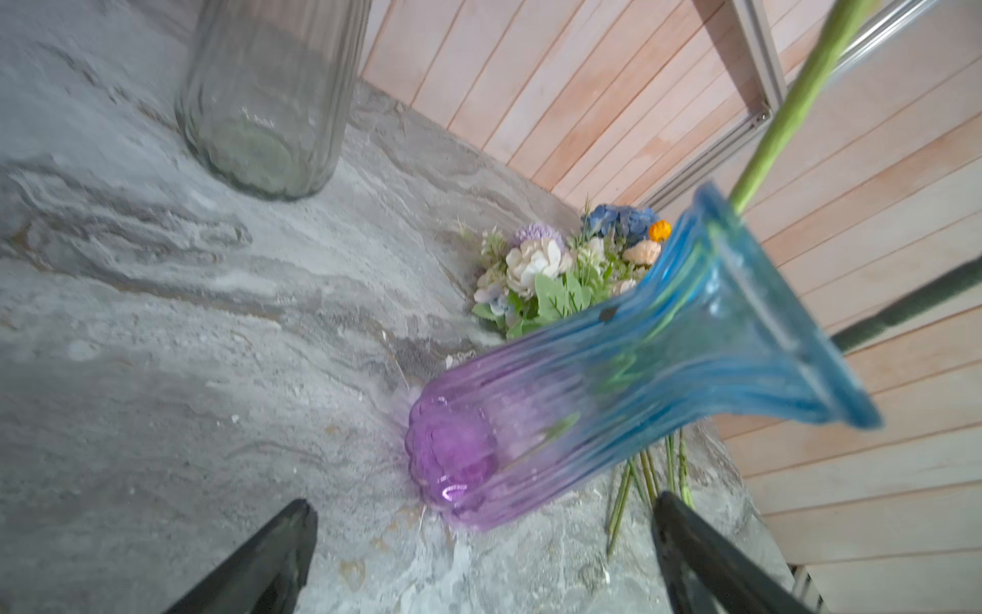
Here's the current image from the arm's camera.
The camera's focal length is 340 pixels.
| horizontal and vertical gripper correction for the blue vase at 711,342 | right by 8 centimetres / up by 2 centimetres |
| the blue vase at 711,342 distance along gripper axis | 4 centimetres |
